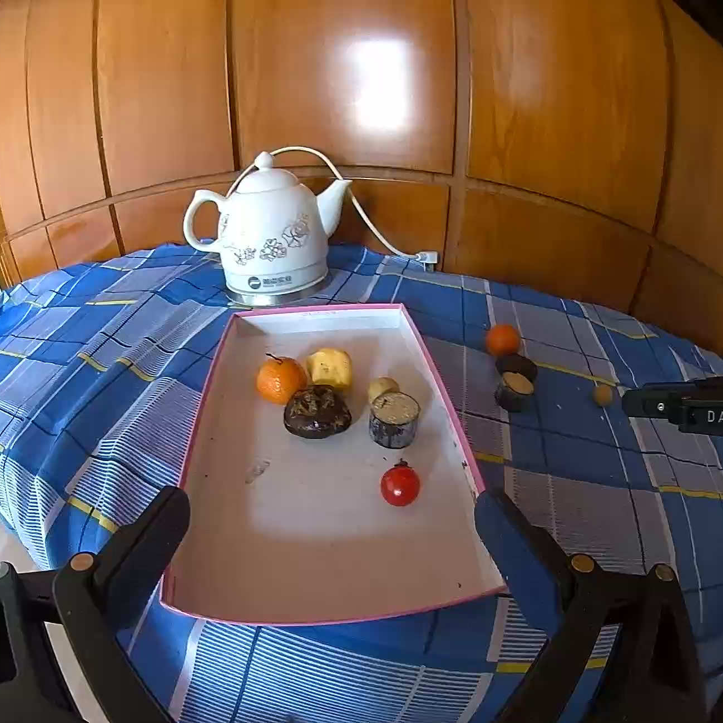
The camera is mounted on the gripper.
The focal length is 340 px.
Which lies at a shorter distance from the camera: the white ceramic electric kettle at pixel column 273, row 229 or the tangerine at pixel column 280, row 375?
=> The closer one is the tangerine.
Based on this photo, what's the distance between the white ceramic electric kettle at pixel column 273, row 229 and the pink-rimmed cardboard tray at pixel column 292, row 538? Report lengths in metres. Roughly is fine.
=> Just about 0.34 metres.
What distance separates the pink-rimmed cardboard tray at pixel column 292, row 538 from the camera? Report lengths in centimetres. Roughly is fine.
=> I'd say 20 centimetres.
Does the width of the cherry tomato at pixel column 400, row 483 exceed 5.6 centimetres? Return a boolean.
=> false
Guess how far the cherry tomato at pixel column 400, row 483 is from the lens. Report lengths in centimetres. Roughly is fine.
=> 20 centimetres or so.
